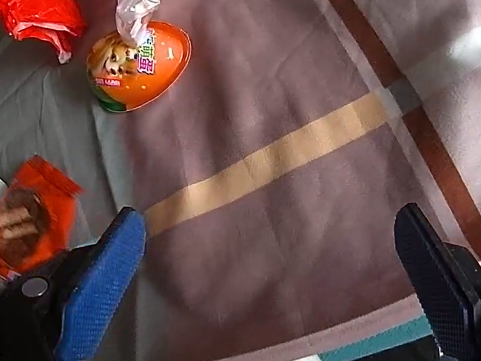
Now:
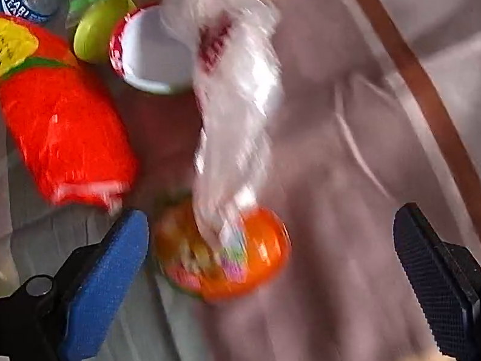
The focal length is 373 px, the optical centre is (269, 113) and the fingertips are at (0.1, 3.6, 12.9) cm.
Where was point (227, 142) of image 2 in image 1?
out of view
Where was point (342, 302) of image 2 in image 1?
[230, 82]
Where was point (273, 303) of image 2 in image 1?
[179, 97]
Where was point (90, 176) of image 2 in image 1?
[45, 18]
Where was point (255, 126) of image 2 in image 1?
out of view
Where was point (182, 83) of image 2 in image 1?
out of view
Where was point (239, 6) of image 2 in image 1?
out of view
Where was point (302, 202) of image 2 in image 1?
[200, 15]
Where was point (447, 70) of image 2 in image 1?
out of view
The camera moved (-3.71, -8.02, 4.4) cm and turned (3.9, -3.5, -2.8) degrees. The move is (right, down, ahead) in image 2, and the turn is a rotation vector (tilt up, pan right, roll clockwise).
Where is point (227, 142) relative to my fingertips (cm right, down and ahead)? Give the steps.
Same point in image 1: out of view, so can't triangulate
Depth by eye ≈ 15.0 cm
Right of the camera = (x - centre x) · depth / focal length = (227 - 269) · 15.0 / 373 = -1.7 cm
Down from the camera = (y - centre y) · depth / focal length = (142 - 113) · 15.0 / 373 = 1.2 cm
Offset = (right, down, depth) - fingertips = (-1.7, 1.2, 15.0) - (0.1, 3.6, 12.9) = (-1.8, -2.4, 2.1) cm
Between the fingers? no
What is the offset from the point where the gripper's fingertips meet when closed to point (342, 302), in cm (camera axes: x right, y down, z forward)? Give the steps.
Same point in image 1: (230, 82)
Lens distortion: too large to triangulate
Depth by eye ≈ 13.8 cm
Right of the camera ≈ 3.0 cm
Down from the camera ≈ 7.8 cm
Offset = (right, down, depth) - fingertips = (3.0, 7.8, 13.8) - (0.1, 3.6, 12.9) = (2.9, 4.2, 0.9) cm
Between the fingers? no
